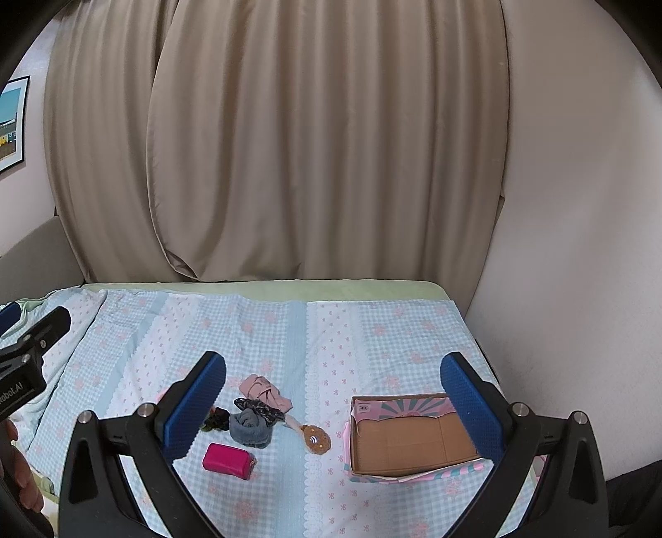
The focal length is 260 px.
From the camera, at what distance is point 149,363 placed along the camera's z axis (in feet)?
1.985

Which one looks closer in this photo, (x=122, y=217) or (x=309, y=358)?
(x=309, y=358)

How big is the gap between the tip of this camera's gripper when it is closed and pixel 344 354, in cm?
59.9

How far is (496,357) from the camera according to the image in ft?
2.687

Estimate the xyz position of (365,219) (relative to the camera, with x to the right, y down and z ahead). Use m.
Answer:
(0.122, -0.231, 0.920)

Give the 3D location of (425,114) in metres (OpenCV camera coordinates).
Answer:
(0.322, -0.577, 0.694)

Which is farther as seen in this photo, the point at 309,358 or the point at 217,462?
the point at 309,358

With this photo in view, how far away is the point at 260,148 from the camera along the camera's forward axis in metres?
0.738

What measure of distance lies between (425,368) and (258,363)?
47.0cm

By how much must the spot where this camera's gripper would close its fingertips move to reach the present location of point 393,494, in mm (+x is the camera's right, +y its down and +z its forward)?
(123, 400, 245)

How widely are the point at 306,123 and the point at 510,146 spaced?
2.444ft

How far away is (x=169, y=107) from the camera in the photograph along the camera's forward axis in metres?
0.568

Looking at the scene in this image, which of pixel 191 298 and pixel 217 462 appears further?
pixel 191 298

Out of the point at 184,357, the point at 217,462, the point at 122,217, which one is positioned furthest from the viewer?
the point at 122,217

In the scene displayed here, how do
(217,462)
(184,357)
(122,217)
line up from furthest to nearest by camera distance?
(122,217) → (184,357) → (217,462)

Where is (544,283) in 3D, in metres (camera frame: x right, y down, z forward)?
(0.664, 0.005, 0.589)

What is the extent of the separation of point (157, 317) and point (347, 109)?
99.8 centimetres

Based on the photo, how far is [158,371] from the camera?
1.947 feet

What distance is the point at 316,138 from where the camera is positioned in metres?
0.744

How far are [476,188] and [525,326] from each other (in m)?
0.532

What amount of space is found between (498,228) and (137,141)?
1.449 m

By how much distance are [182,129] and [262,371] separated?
823 mm

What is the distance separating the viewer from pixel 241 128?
2.284ft

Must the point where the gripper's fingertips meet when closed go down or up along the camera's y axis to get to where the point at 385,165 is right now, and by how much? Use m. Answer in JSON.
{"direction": "up", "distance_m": 0.446}

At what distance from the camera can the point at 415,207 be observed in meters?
0.900

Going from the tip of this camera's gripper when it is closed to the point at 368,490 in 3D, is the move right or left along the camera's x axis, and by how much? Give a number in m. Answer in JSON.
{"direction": "right", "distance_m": 0.072}

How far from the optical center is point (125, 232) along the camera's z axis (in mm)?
829
